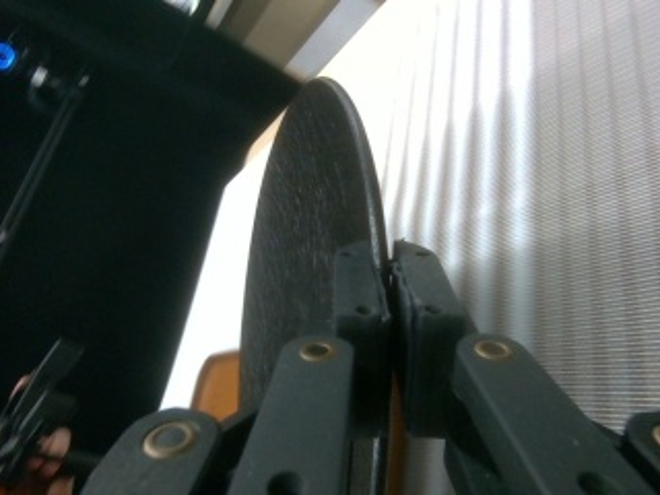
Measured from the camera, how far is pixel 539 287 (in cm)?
19.8

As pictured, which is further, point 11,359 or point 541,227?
point 11,359

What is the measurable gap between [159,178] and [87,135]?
9.51 inches

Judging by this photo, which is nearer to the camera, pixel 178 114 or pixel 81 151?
pixel 81 151

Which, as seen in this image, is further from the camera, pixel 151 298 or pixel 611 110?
pixel 151 298

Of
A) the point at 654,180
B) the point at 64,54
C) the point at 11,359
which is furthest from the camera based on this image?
the point at 64,54

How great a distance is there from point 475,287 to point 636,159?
0.091 m

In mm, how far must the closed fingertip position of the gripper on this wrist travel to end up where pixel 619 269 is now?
117

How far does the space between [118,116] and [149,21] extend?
0.311 meters

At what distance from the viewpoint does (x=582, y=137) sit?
0.686 ft

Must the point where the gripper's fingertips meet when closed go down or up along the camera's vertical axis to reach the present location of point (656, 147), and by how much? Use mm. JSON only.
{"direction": "up", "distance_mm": 49}

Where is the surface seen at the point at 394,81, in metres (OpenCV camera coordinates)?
(0.059, -0.149, 0.401)

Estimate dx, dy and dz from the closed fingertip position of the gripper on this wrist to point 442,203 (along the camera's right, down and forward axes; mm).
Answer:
(60, -37, 170)

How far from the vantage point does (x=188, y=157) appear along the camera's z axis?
1.519 meters

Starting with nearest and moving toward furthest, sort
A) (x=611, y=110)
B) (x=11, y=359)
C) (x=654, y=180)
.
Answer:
(x=654, y=180), (x=611, y=110), (x=11, y=359)

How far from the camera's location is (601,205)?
18.8 centimetres

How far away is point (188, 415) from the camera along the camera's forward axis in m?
0.063

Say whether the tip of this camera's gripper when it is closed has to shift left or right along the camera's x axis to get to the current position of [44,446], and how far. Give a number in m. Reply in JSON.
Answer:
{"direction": "left", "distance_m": 0.274}

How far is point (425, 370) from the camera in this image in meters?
0.079

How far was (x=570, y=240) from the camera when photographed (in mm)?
195

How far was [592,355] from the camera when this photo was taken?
0.540 feet

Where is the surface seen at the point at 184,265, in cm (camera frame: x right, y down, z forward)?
(-48.1, 5.8, 149.5)

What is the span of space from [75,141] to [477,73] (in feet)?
4.619

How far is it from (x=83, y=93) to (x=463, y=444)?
1.608 metres

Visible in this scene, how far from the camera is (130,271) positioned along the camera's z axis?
1424 mm

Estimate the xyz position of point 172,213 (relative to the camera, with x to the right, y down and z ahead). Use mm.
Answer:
(-519, -112, 1486)

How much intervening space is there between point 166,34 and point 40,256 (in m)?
0.788
